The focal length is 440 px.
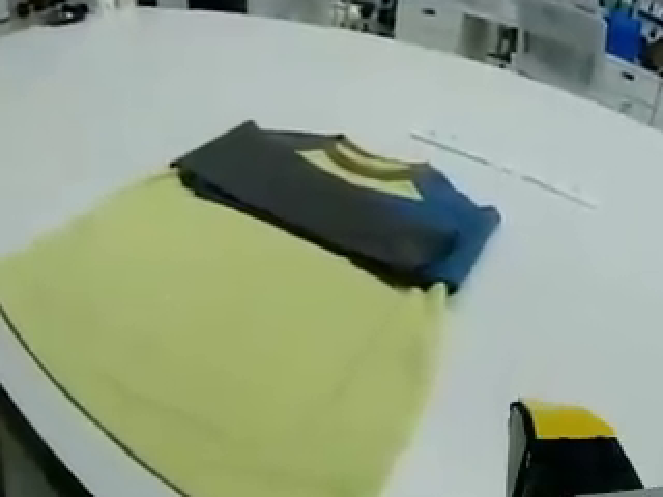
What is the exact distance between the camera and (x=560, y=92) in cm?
93.6

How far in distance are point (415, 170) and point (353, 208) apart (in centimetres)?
11.9

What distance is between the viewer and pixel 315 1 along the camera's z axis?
274.7cm

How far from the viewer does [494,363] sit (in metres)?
0.311

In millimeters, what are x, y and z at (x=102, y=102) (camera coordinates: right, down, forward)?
(-377, -245, 631)

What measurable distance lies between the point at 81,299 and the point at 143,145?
0.907ft

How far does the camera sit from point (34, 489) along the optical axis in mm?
191

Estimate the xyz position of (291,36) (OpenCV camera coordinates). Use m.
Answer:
(-0.091, -0.552, 1.046)

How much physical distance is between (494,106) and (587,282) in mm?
479

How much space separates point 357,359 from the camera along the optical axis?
0.994 feet

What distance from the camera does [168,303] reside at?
0.321 meters

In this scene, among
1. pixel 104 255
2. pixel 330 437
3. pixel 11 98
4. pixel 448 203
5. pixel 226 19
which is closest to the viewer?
pixel 330 437

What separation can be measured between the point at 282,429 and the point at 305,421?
1.5 cm

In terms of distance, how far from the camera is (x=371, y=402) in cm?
27.5

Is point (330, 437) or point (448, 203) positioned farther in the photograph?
point (448, 203)

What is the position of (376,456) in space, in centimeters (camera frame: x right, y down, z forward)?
(3.1, 12.6, 24.5)

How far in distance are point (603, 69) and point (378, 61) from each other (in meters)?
1.367

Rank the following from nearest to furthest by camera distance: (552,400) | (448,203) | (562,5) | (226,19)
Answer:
(552,400), (448,203), (226,19), (562,5)

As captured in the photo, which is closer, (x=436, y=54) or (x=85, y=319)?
(x=85, y=319)

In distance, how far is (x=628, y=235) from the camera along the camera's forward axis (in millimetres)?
471

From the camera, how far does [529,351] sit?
1.058 ft

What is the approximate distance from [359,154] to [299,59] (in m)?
0.454

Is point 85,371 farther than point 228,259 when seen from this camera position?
No
